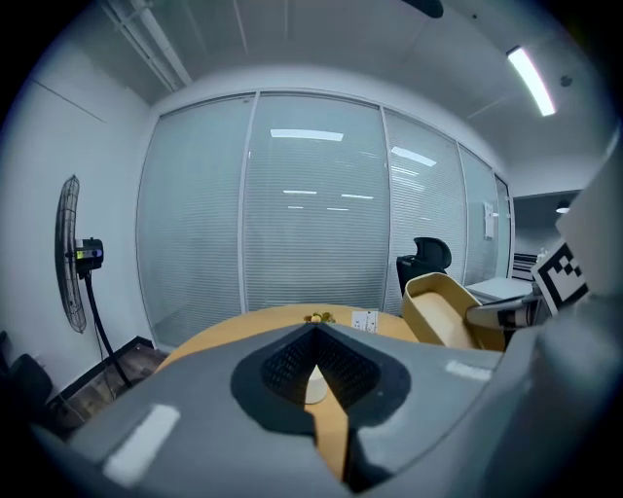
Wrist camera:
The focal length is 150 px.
**camera to the container at x=444, y=309 distance pls
[centimeters] Tell me briefly.**
Roughly 19 centimetres from the viewpoint.

**Find the distance between the spot at x=262, y=277 and the camera. [centimeters] Tell me briefly.**
Close to 94 centimetres.

**I want to know how far the spot at x=237, y=149 is from the camera. [centimeters] Tell me briefly.**
85 centimetres.

**How far is the container at x=444, y=309 to the spot at x=262, y=277? [centimeters] Tell me briefly.**
Somewhere around 94 centimetres.

